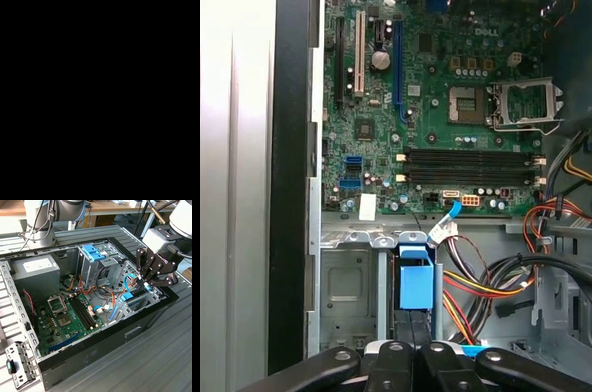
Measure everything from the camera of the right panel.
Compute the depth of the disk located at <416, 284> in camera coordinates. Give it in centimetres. 20.0
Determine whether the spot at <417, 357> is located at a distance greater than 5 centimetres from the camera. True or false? True
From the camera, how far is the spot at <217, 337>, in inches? 13.2
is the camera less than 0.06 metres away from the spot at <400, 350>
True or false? False
